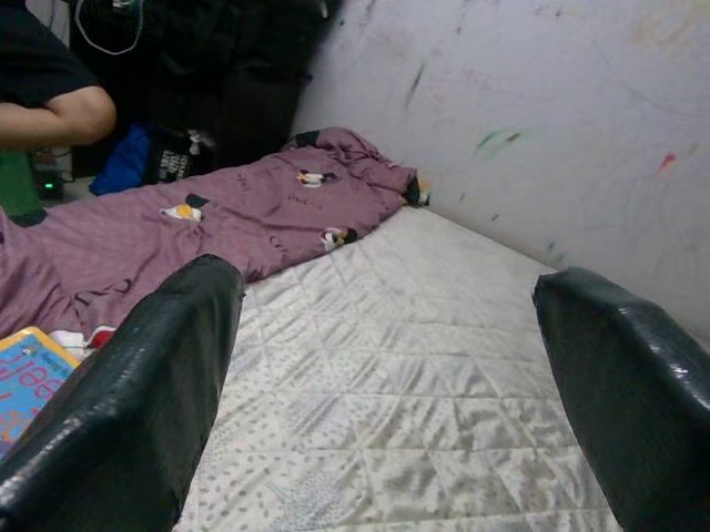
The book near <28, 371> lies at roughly 51cm from the camera.
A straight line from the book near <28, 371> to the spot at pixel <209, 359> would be 56cm long.
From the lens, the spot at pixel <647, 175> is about 116cm away.
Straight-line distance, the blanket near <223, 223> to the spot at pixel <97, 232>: 22cm.
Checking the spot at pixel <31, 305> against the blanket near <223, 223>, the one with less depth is the spot at pixel <31, 305>.
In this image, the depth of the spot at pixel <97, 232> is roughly 79cm.
